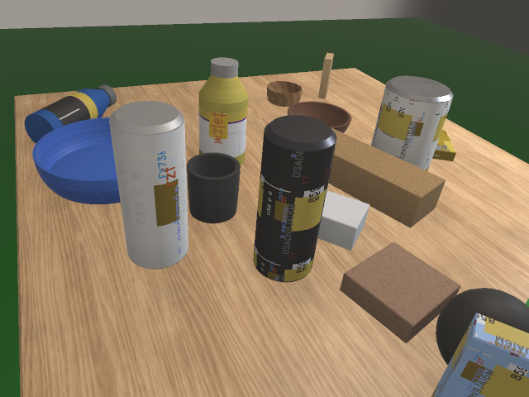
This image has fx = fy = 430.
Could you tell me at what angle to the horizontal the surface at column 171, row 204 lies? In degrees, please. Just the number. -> 90
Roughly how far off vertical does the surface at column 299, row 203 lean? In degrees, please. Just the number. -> 0
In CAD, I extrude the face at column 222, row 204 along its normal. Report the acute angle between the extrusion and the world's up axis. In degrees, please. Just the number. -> 88
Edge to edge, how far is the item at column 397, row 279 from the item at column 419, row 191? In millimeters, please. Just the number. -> 59
